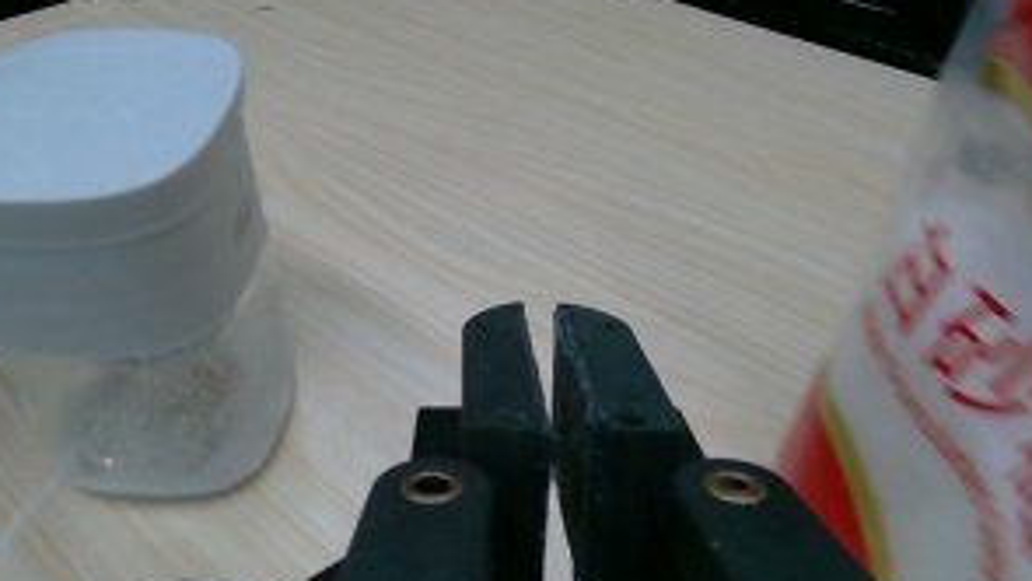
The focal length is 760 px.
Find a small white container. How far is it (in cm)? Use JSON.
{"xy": [64, 169], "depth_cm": 17.2}
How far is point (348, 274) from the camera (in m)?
0.32
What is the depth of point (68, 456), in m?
0.24
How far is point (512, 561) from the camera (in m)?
0.08
